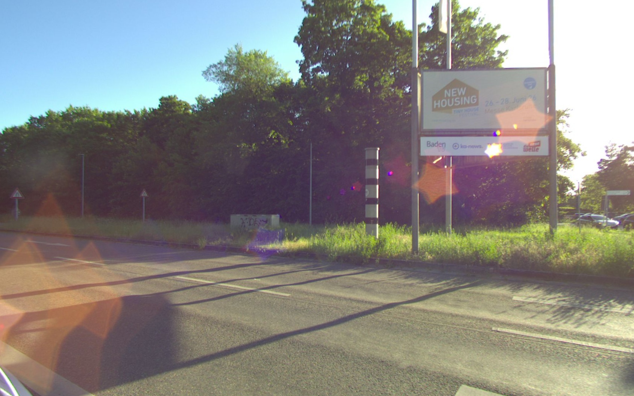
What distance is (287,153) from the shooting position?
3515 centimetres

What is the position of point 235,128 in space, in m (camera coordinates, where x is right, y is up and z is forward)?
(-7.75, 6.36, 35.22)

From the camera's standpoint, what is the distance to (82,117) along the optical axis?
64990 millimetres

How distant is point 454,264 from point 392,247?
1527 millimetres

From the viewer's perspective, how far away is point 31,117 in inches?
2698

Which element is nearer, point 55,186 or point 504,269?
point 504,269

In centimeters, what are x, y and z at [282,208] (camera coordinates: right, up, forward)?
(-299, -89, 3215)

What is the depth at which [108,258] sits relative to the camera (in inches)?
436

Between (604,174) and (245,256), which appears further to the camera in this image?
(604,174)

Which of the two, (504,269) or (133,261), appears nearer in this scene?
(504,269)

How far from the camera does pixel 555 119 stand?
908 centimetres

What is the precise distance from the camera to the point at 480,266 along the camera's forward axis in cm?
789

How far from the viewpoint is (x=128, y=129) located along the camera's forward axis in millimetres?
55904

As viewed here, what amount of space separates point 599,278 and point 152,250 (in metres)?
12.4

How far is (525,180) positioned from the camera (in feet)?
83.1

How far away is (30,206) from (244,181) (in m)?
44.0

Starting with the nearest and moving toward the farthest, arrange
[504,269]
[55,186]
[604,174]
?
[504,269]
[55,186]
[604,174]

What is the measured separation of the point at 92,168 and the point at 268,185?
30.8 metres

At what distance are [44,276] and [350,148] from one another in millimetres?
26140

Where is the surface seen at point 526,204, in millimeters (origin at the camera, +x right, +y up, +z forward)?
(14739, -440, 26822)

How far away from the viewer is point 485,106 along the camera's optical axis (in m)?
9.20

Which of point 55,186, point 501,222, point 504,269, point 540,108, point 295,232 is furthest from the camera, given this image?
point 55,186

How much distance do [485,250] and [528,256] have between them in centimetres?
80
